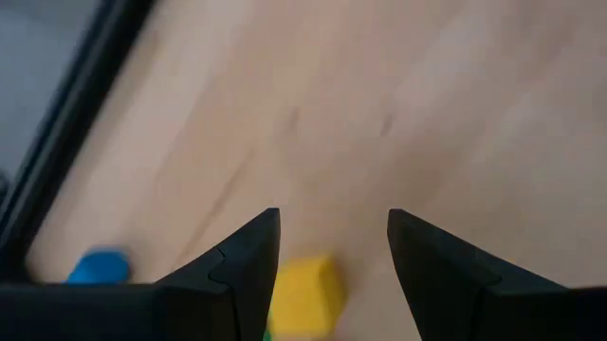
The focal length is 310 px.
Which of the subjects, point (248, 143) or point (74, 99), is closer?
point (248, 143)

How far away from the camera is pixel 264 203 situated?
0.581 ft

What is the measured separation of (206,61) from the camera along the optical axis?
18.4 centimetres

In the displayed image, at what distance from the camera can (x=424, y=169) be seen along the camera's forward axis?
0.149m

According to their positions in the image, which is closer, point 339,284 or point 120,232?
point 339,284

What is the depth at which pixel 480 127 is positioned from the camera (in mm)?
140

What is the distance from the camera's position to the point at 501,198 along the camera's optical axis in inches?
5.47

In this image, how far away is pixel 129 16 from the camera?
0.632ft

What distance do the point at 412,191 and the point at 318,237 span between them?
0.055 metres

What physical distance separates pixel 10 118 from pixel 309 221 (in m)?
0.263

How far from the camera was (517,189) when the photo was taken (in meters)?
0.137

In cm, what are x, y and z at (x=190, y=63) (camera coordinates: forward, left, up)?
(18.7, 7.1, 6.7)

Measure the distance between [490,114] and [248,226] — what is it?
0.120 meters

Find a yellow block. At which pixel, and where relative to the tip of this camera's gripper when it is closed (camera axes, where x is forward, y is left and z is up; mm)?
[305,291], offset (31, 10, -35)

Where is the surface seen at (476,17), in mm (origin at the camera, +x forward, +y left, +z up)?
(138, -77, 71)

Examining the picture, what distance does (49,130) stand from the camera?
0.208m

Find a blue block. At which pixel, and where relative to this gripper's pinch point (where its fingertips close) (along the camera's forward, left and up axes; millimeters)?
[100,267], offset (85, 142, -41)

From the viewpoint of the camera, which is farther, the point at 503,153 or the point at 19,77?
the point at 19,77

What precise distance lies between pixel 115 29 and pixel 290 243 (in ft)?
0.564
